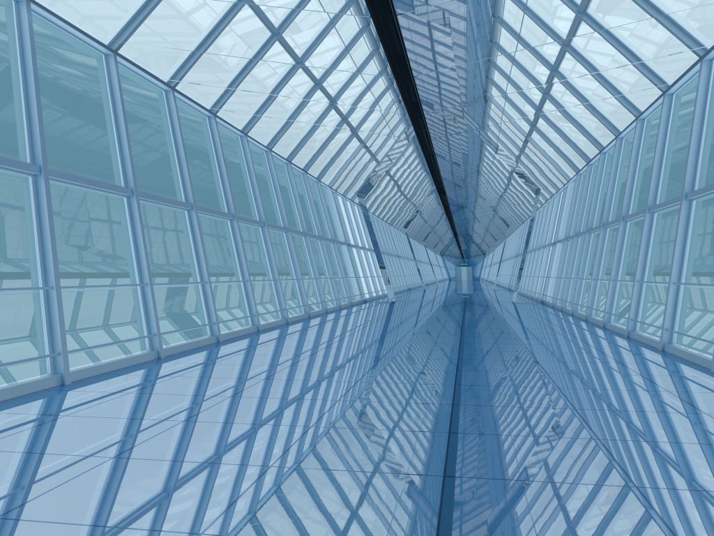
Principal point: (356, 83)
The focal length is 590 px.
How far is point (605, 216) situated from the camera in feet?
48.8

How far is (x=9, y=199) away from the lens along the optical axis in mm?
41951

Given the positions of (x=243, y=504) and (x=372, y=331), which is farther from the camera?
(x=372, y=331)

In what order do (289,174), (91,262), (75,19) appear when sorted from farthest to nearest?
(91,262) > (289,174) > (75,19)

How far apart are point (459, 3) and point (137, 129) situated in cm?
3766

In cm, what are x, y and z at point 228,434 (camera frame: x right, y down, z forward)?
(-91, 247, 416)

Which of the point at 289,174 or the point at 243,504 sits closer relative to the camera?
the point at 243,504

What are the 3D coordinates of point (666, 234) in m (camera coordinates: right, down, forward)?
(12.34, 6.01, 23.51)

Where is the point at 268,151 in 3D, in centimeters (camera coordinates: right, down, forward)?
(-256, 193, 1698)

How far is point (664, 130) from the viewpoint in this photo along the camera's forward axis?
11456 mm

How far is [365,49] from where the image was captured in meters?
6.97

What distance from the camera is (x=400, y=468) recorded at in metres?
3.42

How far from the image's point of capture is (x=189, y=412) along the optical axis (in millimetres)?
4828

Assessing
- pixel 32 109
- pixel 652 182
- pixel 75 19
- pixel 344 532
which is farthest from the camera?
pixel 652 182

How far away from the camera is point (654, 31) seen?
799cm

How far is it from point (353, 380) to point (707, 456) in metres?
3.54

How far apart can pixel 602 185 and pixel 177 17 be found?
26.4 meters

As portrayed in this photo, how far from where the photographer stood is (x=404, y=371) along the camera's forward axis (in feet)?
22.4

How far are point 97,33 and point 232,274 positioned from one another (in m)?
23.3

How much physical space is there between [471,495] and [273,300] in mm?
26919

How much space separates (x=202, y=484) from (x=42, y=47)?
49.9m

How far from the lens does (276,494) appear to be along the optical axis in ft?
9.93

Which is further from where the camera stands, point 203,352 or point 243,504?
point 203,352
